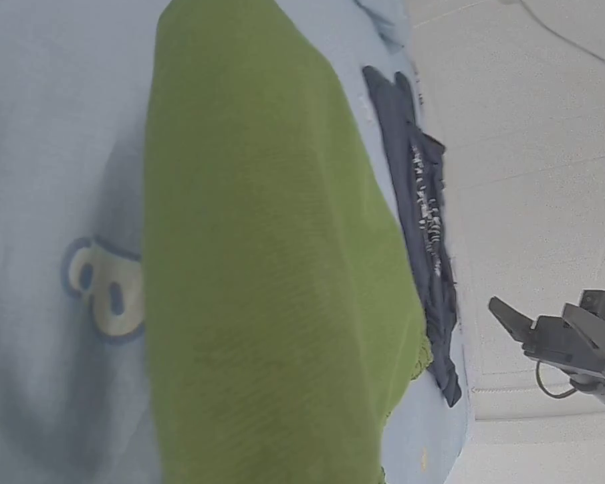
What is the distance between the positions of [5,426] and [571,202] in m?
1.044

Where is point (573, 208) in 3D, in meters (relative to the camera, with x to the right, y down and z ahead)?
(0.683, -0.096, 0.754)

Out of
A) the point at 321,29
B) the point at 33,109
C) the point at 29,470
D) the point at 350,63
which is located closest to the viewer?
the point at 29,470

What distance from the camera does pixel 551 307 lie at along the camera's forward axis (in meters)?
0.733

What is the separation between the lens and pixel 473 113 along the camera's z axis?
3.148 ft

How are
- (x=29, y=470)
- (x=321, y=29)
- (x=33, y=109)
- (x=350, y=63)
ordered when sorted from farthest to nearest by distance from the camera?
1. (x=350, y=63)
2. (x=321, y=29)
3. (x=33, y=109)
4. (x=29, y=470)

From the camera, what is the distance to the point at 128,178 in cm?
13.3

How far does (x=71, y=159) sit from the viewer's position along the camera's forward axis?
4.39 inches

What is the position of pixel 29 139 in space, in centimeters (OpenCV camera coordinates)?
(-9.4, -3.8, 9.8)

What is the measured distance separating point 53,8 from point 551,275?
977 millimetres

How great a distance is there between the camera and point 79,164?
4.52 inches

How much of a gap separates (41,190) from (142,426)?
0.094 m

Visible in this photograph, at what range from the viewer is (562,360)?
0.923ft

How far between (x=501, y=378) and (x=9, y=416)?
3.068 feet

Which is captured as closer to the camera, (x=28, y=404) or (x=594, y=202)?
(x=28, y=404)

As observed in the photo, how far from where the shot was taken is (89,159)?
0.119 metres

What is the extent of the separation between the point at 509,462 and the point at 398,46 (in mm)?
1042

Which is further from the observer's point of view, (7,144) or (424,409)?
(424,409)

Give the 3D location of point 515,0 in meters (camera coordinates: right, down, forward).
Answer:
(0.731, -0.829, 0.953)

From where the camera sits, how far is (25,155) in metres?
0.096

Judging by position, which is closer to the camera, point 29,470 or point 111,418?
point 29,470

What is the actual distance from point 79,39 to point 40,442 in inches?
6.19

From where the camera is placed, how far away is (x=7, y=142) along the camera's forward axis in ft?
0.299
